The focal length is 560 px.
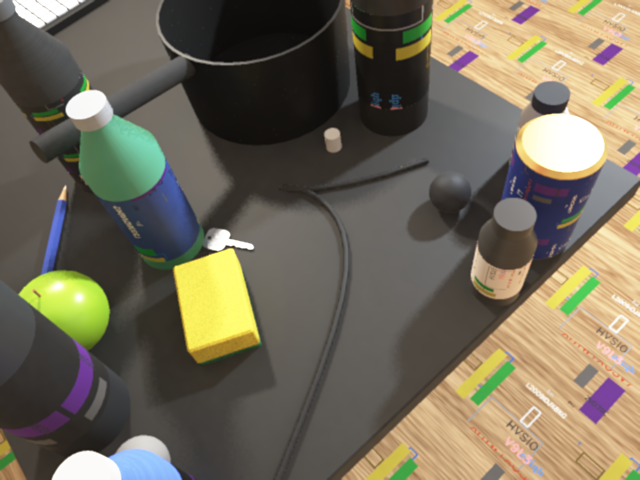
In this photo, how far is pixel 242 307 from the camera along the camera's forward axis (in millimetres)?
480

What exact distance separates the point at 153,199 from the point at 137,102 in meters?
0.106

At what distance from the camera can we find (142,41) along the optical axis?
0.761 metres

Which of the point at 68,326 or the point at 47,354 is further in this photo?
the point at 68,326

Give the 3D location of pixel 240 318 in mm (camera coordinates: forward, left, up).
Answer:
(474, 67, -66)

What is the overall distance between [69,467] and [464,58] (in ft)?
5.069

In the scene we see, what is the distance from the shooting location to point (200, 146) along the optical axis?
25.17 inches

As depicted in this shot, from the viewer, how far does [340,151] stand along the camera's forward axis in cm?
60.9

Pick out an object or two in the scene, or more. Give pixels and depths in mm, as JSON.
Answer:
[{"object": "sponge", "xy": [215, 308], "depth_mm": 482}, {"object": "bottle", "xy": [135, 183], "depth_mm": 449}]

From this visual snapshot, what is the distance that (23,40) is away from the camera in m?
0.477

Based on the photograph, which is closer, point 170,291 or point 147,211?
point 147,211

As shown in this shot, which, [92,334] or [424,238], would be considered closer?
[92,334]

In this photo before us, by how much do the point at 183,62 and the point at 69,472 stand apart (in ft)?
1.290

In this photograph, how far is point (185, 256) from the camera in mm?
546

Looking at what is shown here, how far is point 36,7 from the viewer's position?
0.809 meters

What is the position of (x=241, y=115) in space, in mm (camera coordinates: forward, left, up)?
(591, 83, 131)

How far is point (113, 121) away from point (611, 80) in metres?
1.430

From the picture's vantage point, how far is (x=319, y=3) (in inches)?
26.12
